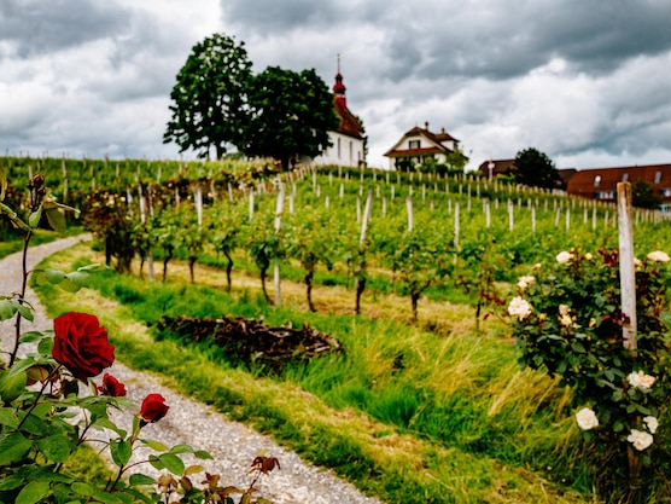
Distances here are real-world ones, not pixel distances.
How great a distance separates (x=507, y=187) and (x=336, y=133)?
1733 centimetres

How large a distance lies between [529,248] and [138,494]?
45.1 feet

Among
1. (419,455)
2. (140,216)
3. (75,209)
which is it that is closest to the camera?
(75,209)

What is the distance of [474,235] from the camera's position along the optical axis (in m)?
15.1

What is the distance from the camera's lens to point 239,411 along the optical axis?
14.3 feet

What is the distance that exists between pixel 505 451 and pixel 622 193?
197 centimetres

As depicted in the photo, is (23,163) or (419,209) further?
(23,163)

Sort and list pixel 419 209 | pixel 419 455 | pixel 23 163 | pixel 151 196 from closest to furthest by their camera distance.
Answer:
pixel 419 455 → pixel 151 196 → pixel 419 209 → pixel 23 163

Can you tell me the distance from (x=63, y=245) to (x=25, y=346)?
1056cm

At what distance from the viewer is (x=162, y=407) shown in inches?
52.4

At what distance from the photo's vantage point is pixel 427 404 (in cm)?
446

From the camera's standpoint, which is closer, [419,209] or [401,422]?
[401,422]

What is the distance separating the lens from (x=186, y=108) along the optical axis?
132 ft

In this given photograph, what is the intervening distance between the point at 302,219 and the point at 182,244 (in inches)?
139

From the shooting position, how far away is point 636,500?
3.31 metres

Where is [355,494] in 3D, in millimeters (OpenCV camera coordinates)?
(123, 1500, 3300)

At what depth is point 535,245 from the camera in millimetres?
13919

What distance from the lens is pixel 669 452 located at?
3.52 m

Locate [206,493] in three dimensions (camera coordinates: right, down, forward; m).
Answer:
(-0.39, 0.73, 1.60)

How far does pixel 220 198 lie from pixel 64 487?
22307 millimetres

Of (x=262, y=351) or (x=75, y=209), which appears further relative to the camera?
(x=262, y=351)

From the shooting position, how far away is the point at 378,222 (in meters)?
16.8

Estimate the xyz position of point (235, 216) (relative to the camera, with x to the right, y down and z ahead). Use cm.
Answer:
(-199, -70, 1066)
